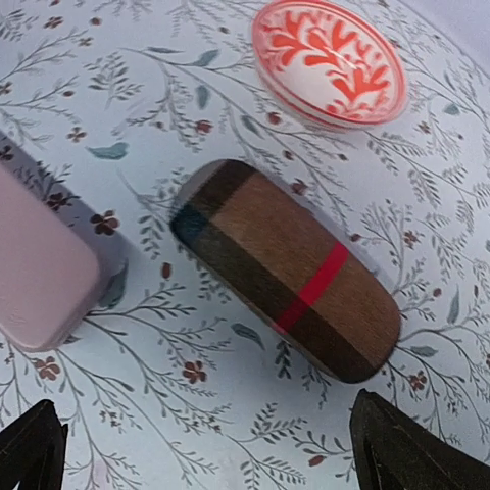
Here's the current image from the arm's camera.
Need the left-right offset of the pink case at (21, 264) wrt the fingertips. (Unit: cm)
9.7cm to the left

Distance and direction, both horizontal and vertical, from the gripper's aim to the red patterned bowl at (328, 65)? (Unit: cm)
9.7cm to the right, then 11.2cm up

If the hand keeps moving straight where it points, how far until the fingertips are level with the pink case at (21, 264)? (Unit: cm)
8.4cm

Tell me the along-axis distance from the gripper's tips to the red patterned bowl at (328, 65). (Unit: cm)
21.1cm

